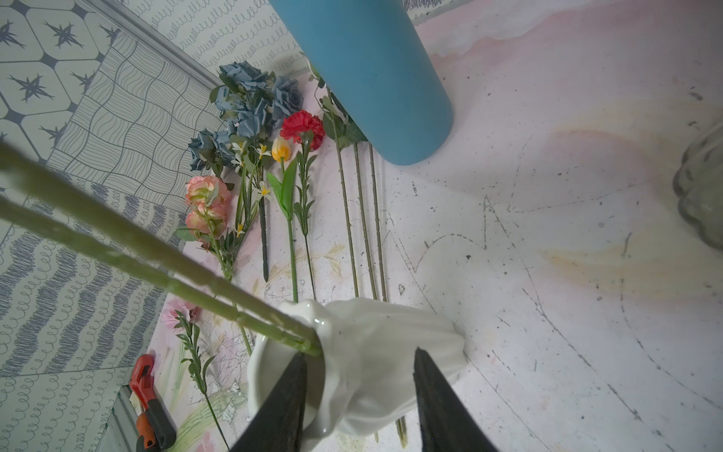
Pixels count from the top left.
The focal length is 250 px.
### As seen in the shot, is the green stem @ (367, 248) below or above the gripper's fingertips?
In the shot, the green stem @ (367, 248) is above the gripper's fingertips.

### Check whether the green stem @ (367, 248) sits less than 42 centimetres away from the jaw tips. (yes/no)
Yes.

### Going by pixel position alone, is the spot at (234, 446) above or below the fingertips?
In the 2D image, the spot at (234, 446) is below the fingertips.

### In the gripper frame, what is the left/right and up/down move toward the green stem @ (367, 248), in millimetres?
The in-plane displacement from the gripper axis to the green stem @ (367, 248) amounts to 10 millimetres right and 78 millimetres down.

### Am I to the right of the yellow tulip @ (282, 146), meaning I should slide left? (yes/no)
Yes.

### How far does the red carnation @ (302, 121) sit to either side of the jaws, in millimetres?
89 millimetres left to line up with the red carnation @ (302, 121).

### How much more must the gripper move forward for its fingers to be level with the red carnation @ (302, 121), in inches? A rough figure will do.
About 14 inches, forward only.

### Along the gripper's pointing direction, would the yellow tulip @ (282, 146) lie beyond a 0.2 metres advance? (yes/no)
Yes.

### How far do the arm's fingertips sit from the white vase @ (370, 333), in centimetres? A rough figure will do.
Close to 2 centimetres.

